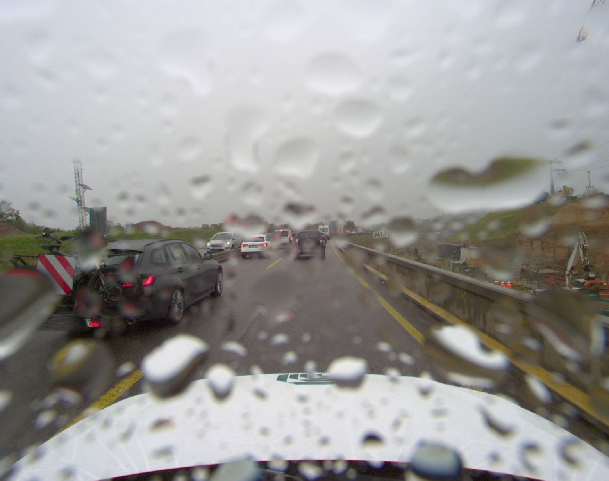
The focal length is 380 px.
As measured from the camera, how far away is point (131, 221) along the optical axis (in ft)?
16.4

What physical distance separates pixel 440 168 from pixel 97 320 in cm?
1202

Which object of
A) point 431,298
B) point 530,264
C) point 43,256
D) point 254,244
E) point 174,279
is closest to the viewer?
point 43,256

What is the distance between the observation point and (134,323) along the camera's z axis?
5177mm

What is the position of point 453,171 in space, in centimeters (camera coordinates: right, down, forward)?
(511, -237, 1299)

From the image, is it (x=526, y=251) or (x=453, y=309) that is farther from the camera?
(x=526, y=251)

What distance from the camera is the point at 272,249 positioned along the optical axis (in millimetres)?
23649

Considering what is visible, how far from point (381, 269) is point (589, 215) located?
85498 mm

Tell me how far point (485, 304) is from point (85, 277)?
497 centimetres

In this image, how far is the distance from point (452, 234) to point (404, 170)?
2838 millimetres

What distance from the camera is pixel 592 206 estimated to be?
78294mm

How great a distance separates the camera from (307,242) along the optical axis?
803 inches

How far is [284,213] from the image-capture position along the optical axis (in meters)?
20.5

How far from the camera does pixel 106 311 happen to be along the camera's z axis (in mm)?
4812

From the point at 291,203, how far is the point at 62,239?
16.1m

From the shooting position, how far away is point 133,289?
516cm

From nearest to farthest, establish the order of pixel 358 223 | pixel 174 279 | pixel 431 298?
pixel 174 279, pixel 431 298, pixel 358 223

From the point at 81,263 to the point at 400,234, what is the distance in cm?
1140

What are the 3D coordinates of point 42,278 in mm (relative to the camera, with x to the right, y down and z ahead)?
(-3139, 439, 4531)

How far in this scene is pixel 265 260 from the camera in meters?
22.2

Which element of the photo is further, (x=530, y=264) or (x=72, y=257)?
(x=530, y=264)

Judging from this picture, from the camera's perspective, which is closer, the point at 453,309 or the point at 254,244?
the point at 453,309

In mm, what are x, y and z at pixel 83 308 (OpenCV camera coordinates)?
(-2681, 807, 4587)
